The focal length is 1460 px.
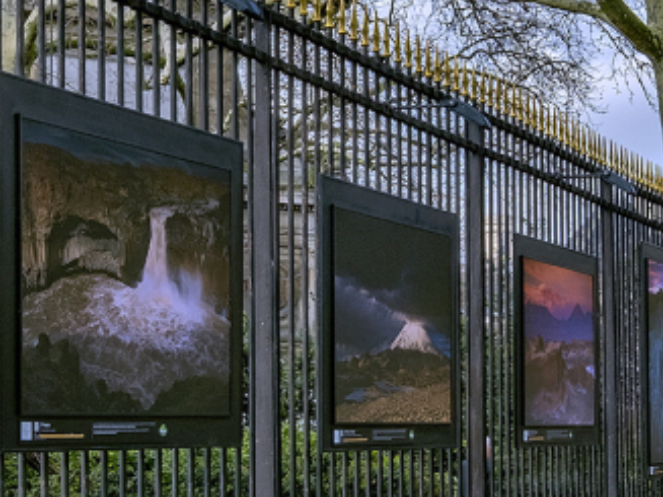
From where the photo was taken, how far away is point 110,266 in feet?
17.2

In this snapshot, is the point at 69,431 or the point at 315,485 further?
the point at 315,485

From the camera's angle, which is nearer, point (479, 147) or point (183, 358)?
point (183, 358)

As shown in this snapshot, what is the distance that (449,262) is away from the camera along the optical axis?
26.3 feet

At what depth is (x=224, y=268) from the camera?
19.4ft

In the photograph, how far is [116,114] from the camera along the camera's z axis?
5320 mm

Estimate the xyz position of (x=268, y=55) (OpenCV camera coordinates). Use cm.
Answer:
(-28, -84, 646)

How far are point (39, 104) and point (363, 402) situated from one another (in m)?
2.65

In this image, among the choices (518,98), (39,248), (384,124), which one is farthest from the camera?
(518,98)

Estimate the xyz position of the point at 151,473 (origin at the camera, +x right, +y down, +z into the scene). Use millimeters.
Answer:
(-746, 931, 5994)

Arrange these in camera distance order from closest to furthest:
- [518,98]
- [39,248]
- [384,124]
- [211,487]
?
[39,248], [211,487], [384,124], [518,98]

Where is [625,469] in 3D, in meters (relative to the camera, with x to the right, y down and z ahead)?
(2.12, 1.60, 10.70)

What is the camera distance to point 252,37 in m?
6.40

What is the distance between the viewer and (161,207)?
18.3 ft

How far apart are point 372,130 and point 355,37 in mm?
472

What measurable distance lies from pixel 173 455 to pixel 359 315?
169 centimetres

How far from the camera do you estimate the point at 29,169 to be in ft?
16.1

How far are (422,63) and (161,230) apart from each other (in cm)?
289

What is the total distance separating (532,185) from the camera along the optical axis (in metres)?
9.33

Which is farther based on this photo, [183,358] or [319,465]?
[319,465]

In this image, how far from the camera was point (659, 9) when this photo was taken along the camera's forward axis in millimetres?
19498

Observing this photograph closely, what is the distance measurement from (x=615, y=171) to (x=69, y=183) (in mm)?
6502

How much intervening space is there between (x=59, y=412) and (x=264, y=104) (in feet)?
6.53
